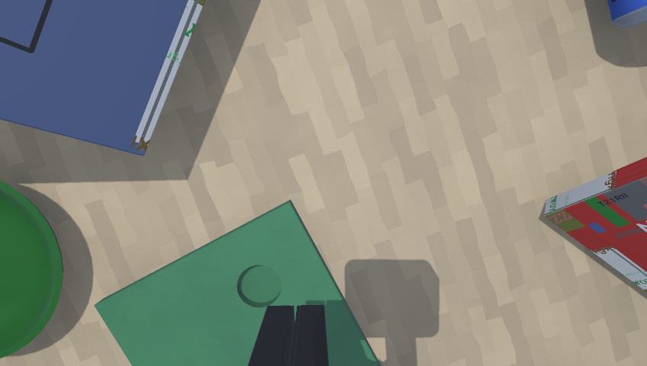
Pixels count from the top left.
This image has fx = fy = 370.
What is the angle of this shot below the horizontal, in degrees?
84
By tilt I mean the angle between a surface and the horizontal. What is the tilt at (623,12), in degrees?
81
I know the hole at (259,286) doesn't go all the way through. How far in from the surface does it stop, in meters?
0.006
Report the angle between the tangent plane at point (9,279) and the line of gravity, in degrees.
90
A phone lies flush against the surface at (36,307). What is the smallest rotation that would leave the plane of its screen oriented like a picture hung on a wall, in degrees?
51
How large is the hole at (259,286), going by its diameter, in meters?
0.021
